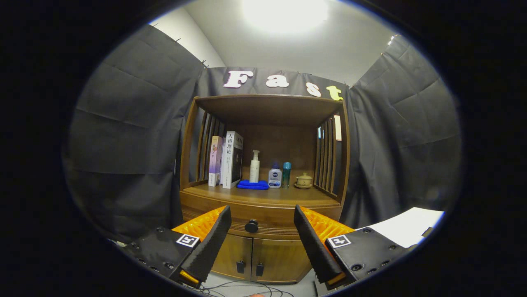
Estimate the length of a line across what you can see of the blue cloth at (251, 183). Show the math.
Real size ≈ 13.1 cm
Edges: (238, 183), (269, 185)
Size in pixels = √((269 - 238)² + (185 - 183)²) = 31 px
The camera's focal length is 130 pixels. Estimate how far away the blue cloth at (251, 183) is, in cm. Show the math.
Distance = focal length × real size / size in pixels = 130 × 13.1 / 31 = 54.9 cm
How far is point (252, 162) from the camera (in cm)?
63.2
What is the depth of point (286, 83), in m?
1.273
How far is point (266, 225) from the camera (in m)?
0.346
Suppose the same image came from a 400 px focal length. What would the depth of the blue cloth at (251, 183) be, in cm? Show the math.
Distance = focal length × real size / size in pixels = 400 × 13.1 / 31 = 169.0 cm
